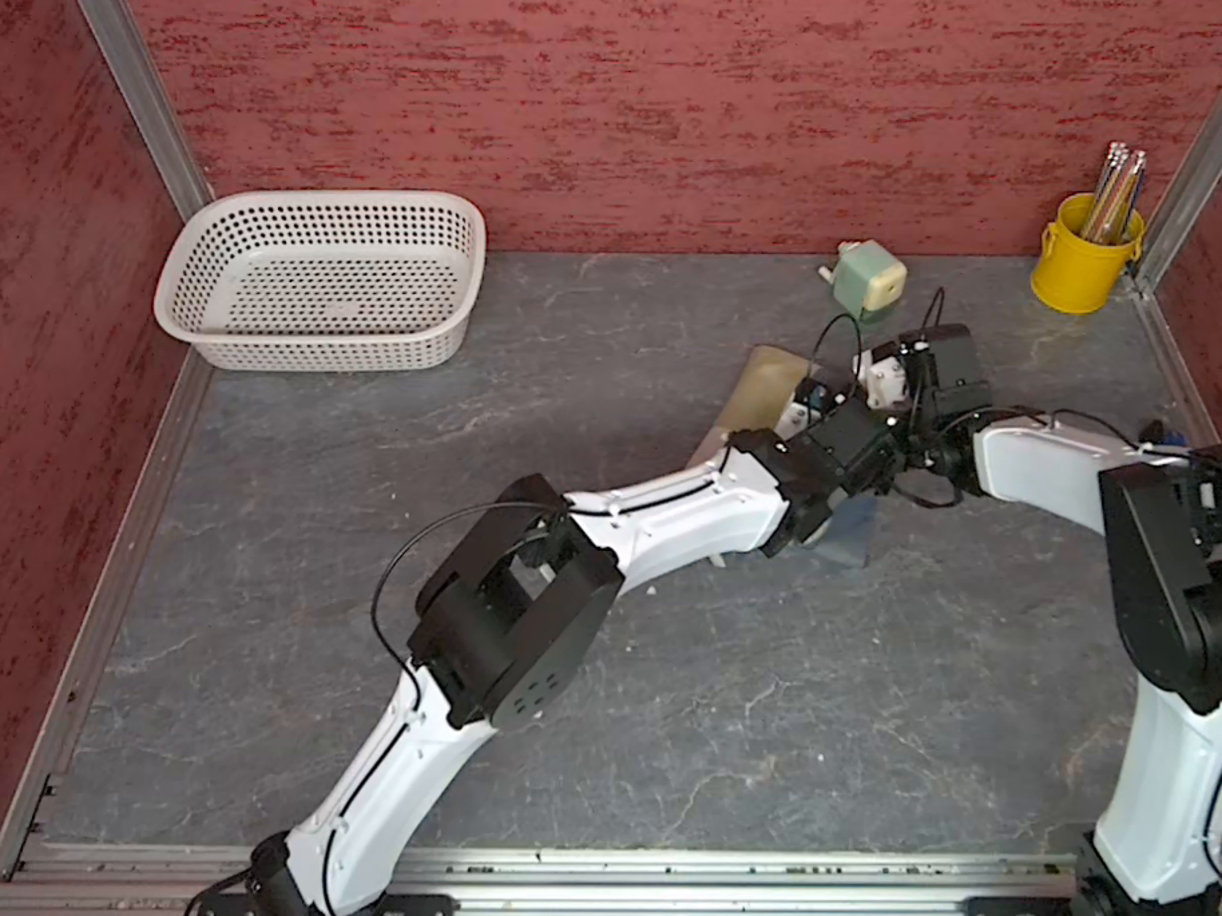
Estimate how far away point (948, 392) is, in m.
0.815
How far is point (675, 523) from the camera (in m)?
0.620
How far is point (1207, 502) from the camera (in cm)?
58.8
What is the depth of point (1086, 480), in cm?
61.9
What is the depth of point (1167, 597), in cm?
52.8
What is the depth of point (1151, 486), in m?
0.554
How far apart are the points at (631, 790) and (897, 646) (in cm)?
28.4
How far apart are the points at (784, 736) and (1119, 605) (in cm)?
38.4
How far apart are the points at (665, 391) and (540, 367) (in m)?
0.149
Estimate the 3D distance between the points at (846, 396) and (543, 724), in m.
0.401
